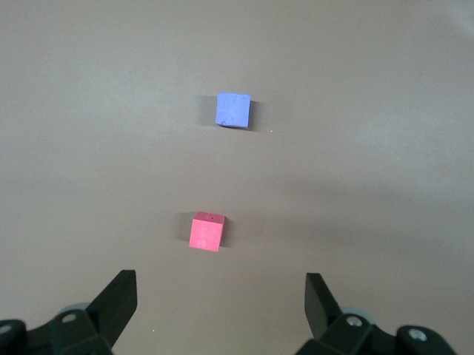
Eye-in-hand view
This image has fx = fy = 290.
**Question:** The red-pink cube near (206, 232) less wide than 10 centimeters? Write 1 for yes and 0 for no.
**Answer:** 1

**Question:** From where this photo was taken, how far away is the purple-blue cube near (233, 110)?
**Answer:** 53.6 centimeters

